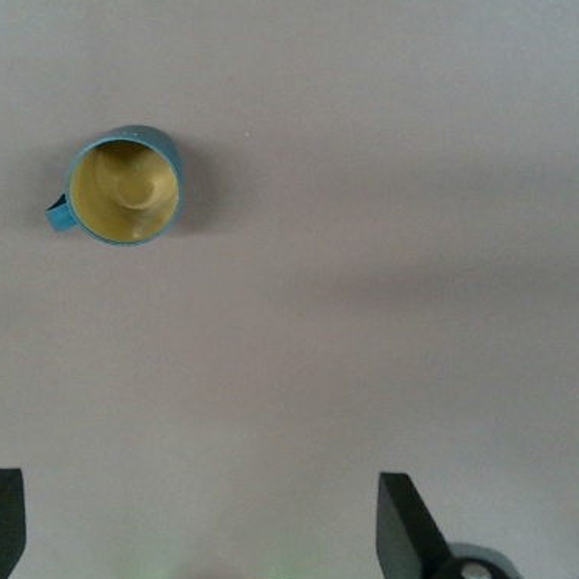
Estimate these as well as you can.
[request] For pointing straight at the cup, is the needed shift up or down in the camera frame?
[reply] Up.
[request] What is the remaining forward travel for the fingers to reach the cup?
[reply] 380 mm.
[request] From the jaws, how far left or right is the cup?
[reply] Left 97 mm.
